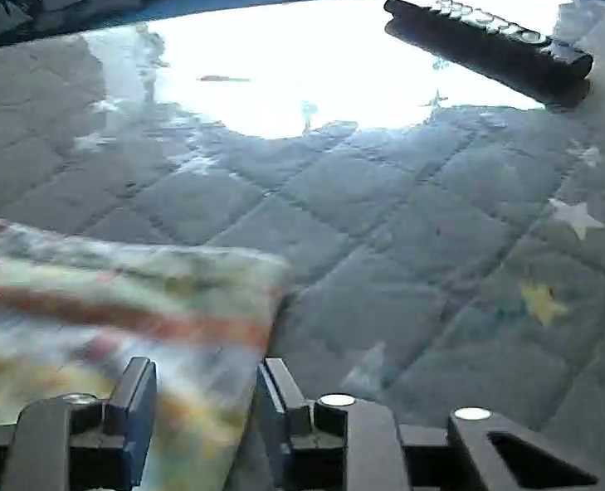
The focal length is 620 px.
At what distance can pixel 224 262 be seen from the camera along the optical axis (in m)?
0.251

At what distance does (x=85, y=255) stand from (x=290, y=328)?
4.02 inches

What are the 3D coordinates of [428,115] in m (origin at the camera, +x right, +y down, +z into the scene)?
(0.073, -0.072, 0.341)

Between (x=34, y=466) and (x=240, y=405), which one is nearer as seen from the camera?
(x=34, y=466)

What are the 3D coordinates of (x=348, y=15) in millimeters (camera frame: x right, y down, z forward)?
(39, -178, 458)

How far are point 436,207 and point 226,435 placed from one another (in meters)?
0.147

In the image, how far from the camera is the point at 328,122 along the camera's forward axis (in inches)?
13.48

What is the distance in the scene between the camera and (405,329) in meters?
0.230

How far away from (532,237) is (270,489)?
0.516 feet

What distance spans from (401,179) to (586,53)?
172 mm

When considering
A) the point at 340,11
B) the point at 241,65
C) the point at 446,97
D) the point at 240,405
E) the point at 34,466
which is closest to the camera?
the point at 34,466

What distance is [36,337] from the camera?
229 millimetres

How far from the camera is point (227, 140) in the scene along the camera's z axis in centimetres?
33.5

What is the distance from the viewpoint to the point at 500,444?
0.086 m

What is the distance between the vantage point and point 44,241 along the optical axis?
0.909 ft

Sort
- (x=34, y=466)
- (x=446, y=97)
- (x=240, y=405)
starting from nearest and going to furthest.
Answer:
(x=34, y=466) < (x=240, y=405) < (x=446, y=97)

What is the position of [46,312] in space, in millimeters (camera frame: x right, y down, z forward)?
(-106, 29, 240)

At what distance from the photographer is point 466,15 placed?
0.403m

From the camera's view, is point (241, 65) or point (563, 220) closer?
point (563, 220)

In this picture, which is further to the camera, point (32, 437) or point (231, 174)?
point (231, 174)

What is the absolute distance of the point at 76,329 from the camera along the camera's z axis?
0.232 meters

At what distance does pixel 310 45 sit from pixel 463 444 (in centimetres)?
37.7
